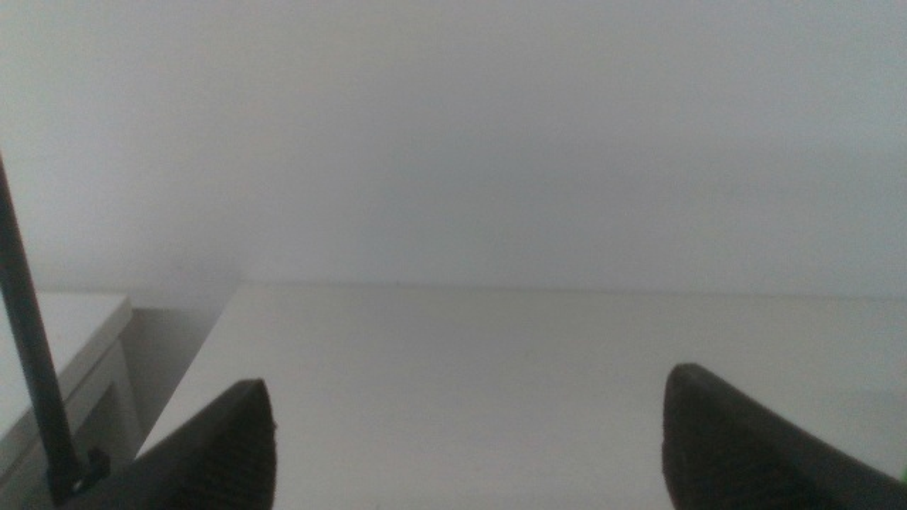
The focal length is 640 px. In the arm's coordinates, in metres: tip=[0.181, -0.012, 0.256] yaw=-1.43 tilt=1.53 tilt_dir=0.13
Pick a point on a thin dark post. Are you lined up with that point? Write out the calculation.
Thin dark post: at (36, 367)
Spot straight below the gripper: below the image
Error right in the image: about -0.271 m
Error up in the image: about 0.268 m
Image right, in the arm's axes = (cos(yaw), sin(yaw)) = (cos(-1.43), sin(-1.43)) = (0.140, -0.990)
Image up, in the arm's axes = (-sin(yaw), cos(yaw)) = (0.990, 0.140)
Move = error right * image right + error up * image up = -0.271 * (0.140, -0.990) + 0.268 * (0.990, 0.140) = (0.227, 0.306) m
Goal = tip + move = (0.181, -0.012) + (0.227, 0.306) = (0.408, 0.294) m
Distance to move = sqrt(0.227^2 + 0.306^2) = 0.381 m
Lined up (within 0.02 m)? 0.381 >= 0.02, so no
